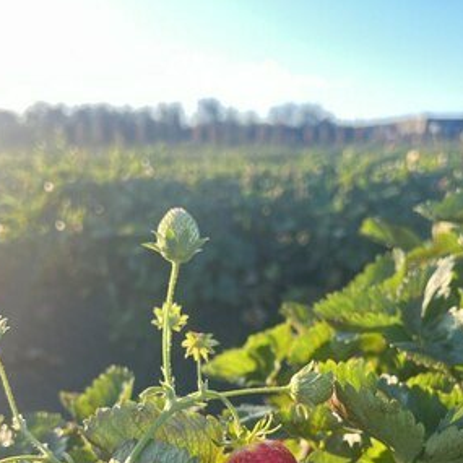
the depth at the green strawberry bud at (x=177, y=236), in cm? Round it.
Approximately 42 cm.

